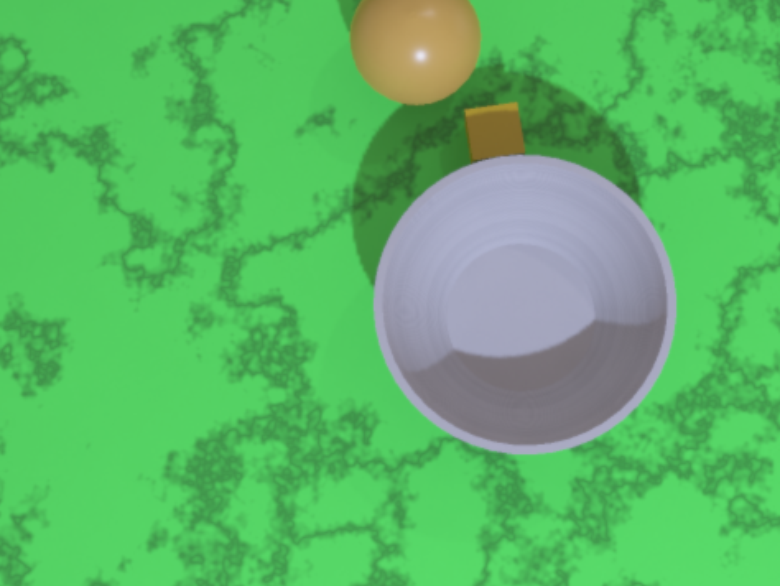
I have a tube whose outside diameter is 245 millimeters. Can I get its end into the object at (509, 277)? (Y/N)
N
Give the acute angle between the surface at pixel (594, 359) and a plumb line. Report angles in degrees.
approx. 39°
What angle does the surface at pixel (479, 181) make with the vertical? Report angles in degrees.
approx. 23°
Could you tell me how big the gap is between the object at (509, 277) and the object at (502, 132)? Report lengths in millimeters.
approx. 18 millimeters
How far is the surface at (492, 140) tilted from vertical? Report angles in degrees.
approx. 90°
